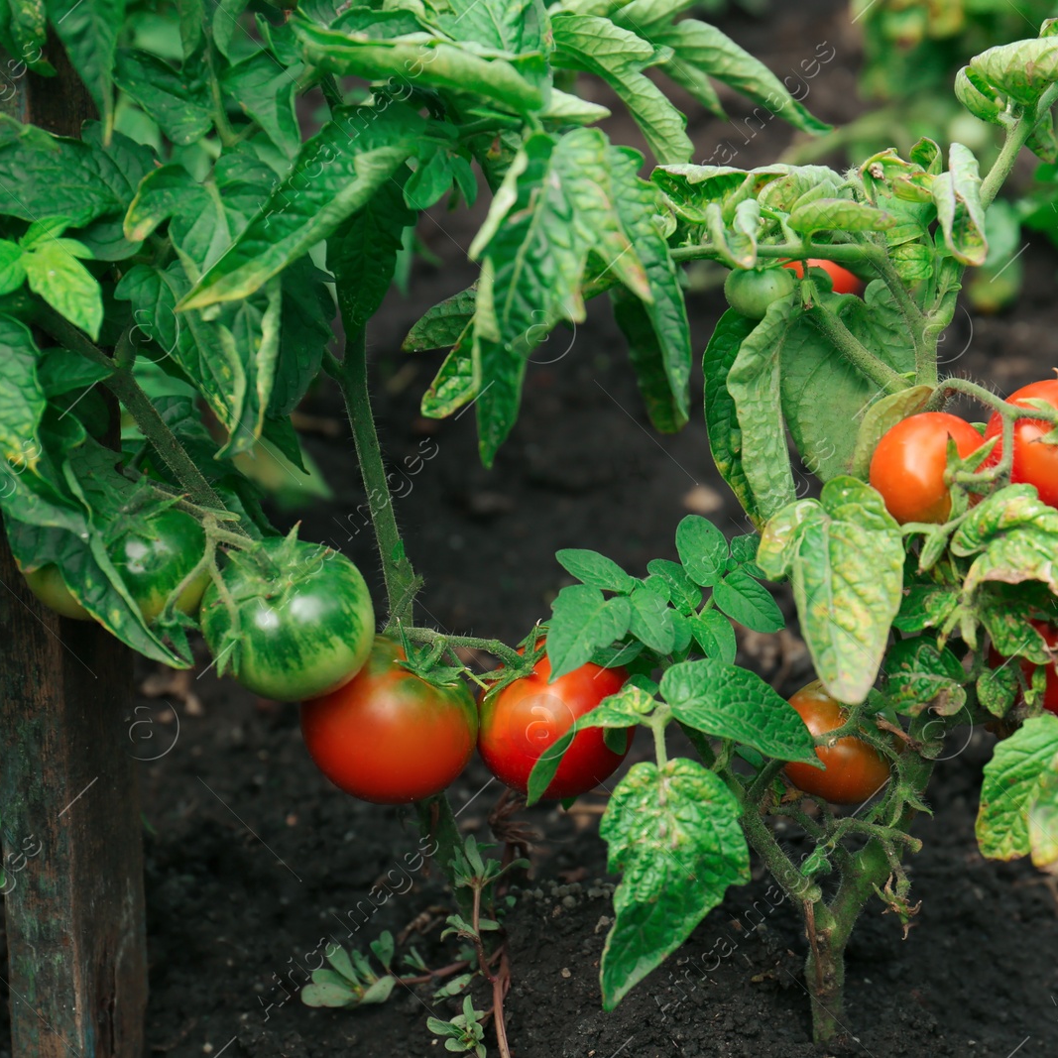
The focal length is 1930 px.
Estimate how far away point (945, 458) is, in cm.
66.7
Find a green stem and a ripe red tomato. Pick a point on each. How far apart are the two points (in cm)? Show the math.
Green stem: pixel (376, 479), depth ≈ 75.1 cm
Ripe red tomato: pixel (391, 732), depth ≈ 71.7 cm
Offset across the image ≈ 9.5 cm
Depth offset = 75.1 - 71.7 = 3.4 cm
Straight-line distance = √(offset across the image² + depth offset²) = √(9.5² + 3.4²) = 10.1 cm
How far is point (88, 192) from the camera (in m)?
0.68
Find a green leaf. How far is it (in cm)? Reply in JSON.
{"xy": [657, 306], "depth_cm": 63.9}
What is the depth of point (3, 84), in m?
0.71
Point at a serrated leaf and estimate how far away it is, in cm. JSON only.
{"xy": [666, 865], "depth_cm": 63.9}
